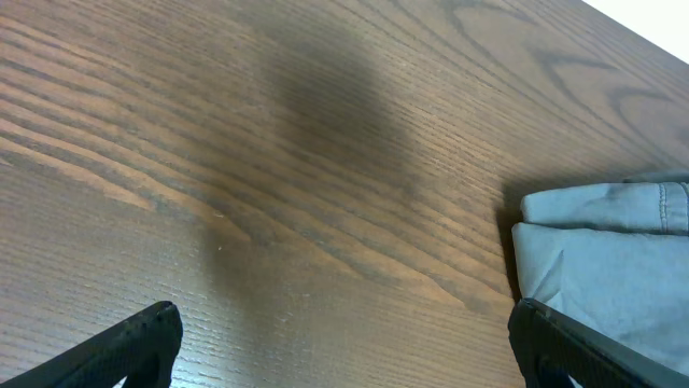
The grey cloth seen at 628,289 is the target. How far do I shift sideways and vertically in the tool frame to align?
8.7 inches right, 4.5 inches down
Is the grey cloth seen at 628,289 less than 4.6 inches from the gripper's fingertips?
nope
